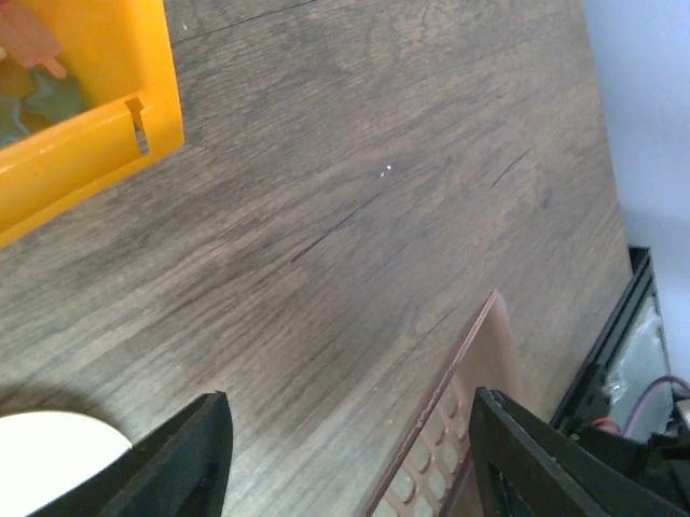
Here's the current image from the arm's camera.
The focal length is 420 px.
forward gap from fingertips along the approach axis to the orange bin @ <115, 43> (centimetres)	6.8
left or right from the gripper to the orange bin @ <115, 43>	left
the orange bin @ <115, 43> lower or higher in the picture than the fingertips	higher
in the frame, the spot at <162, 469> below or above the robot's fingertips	below
